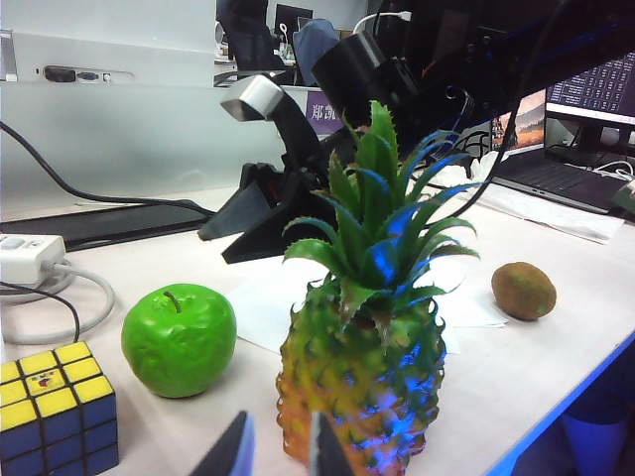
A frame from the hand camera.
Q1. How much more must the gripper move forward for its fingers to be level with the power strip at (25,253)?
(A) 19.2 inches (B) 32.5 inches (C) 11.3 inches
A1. C

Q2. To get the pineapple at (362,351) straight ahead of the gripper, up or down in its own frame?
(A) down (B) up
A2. A

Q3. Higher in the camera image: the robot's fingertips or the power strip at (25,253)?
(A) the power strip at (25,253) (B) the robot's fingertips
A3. A

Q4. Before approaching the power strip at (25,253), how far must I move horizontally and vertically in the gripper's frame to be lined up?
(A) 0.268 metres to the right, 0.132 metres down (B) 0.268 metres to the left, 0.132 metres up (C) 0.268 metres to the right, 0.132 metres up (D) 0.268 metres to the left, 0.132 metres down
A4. D

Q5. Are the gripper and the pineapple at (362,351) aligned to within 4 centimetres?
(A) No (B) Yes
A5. A

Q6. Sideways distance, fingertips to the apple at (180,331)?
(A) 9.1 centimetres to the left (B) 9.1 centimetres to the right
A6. A

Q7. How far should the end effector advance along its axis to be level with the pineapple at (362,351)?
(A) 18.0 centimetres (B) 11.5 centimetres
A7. B

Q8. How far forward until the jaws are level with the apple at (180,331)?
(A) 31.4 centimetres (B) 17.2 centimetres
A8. B

